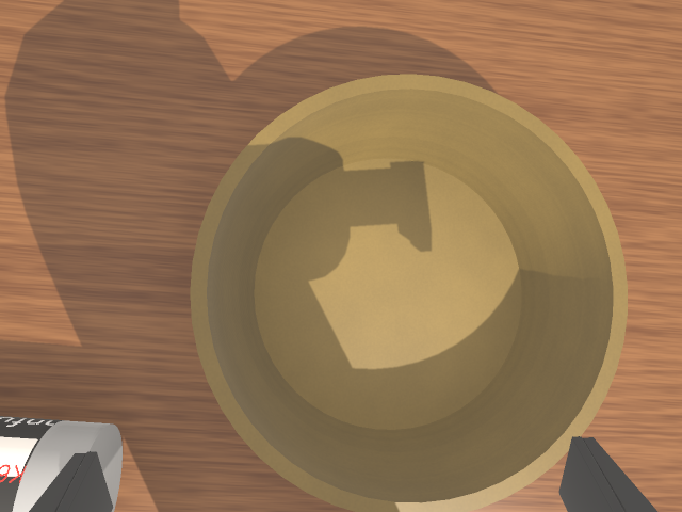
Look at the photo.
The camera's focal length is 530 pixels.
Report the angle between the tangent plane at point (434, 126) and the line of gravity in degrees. About 14°.
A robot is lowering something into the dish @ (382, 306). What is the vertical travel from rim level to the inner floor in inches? About 1.7 in.
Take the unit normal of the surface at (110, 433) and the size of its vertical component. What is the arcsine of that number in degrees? About 0°.
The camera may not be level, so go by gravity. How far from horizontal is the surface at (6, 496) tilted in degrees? About 17°.
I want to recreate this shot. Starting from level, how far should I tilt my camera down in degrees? About 83°.
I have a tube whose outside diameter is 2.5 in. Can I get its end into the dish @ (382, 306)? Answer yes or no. Yes.
